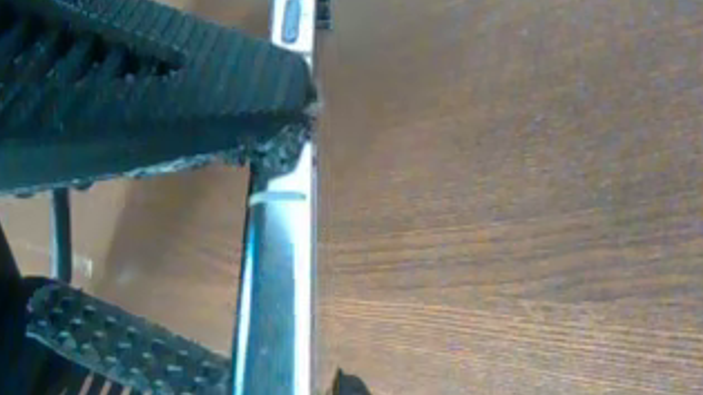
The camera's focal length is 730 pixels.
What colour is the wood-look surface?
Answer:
Brown
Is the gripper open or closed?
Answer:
The upper black finger is against the shiny metallic object, but the view doesn't clearly show whether the gripper is open or closed.
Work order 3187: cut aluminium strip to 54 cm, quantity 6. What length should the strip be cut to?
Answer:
The strip should be cut to 54 cm.
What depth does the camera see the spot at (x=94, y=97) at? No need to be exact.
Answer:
roughly 77 mm
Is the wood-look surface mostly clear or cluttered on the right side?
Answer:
It is mostly clear on the right side.
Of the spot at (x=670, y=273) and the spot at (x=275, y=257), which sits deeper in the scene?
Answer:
the spot at (x=670, y=273)
